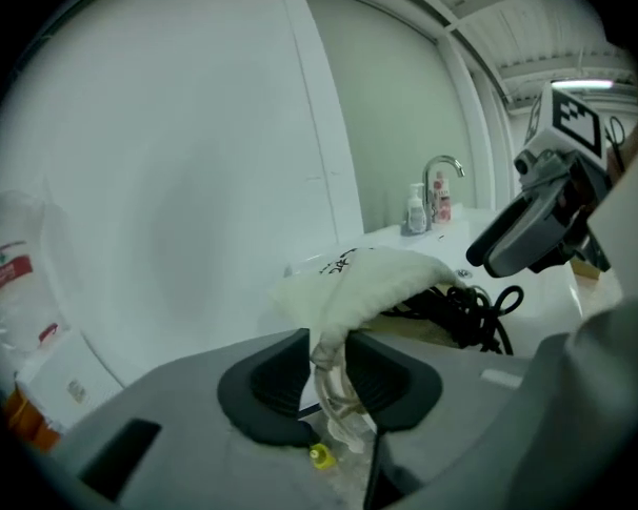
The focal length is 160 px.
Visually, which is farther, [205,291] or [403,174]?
[403,174]

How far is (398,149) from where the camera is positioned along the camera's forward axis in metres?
0.65

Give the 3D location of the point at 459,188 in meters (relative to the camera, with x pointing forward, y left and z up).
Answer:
(0.906, -1.066, 0.510)

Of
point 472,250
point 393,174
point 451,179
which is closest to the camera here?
point 472,250

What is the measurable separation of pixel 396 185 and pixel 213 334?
0.93 metres

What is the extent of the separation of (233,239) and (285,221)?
135mm

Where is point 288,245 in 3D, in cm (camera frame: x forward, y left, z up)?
(40.4, 7.7, 2.4)

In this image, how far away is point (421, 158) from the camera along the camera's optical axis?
71.8 cm

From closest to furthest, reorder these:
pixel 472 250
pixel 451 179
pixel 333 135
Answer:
pixel 472 250
pixel 333 135
pixel 451 179

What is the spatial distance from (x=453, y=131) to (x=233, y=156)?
1.52 meters

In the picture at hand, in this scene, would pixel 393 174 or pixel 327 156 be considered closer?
pixel 327 156

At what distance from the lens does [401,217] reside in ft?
2.40

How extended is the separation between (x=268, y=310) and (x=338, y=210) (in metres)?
0.34

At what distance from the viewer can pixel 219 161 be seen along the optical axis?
1.001 ft

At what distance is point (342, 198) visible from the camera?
1.404ft

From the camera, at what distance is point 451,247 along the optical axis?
0.50 m

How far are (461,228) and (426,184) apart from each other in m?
0.28

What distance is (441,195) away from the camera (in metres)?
0.51

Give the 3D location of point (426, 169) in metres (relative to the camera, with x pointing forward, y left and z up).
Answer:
(0.440, -0.369, 0.296)

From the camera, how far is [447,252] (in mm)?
491

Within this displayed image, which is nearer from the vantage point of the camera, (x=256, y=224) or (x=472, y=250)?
(x=472, y=250)

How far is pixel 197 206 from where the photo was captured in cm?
31.0

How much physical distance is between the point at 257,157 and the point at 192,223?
0.714 feet
